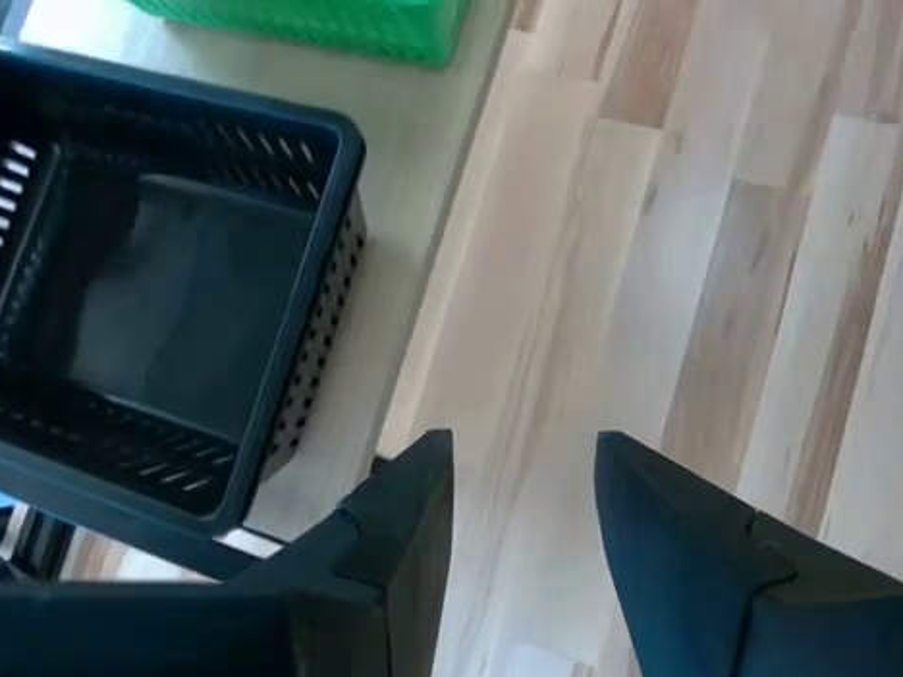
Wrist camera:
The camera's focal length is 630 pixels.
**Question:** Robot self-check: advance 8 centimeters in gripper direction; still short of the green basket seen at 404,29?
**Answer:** Yep.

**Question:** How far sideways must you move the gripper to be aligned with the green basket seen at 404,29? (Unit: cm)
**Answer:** 3.5 centimeters to the left.

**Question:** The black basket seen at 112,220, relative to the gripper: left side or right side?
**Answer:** Left.

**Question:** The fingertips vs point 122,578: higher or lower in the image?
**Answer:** Higher.

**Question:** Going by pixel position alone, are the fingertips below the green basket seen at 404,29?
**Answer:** Yep.

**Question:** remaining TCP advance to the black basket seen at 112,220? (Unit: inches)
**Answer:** 5.4 inches.

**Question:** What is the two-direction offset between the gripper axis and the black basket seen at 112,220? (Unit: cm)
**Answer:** 14.7 centimeters to the left; 2.3 centimeters up.

